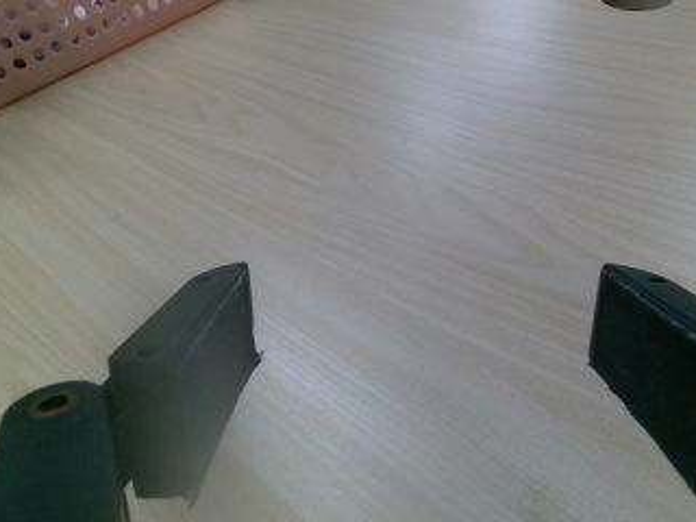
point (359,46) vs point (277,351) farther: point (359,46)
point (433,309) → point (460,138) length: 11.6 cm
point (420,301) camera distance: 19.1 cm
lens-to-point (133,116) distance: 33.8 cm
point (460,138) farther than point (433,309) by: 7.1 cm
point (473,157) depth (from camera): 24.5 cm
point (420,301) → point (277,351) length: 6.0 cm
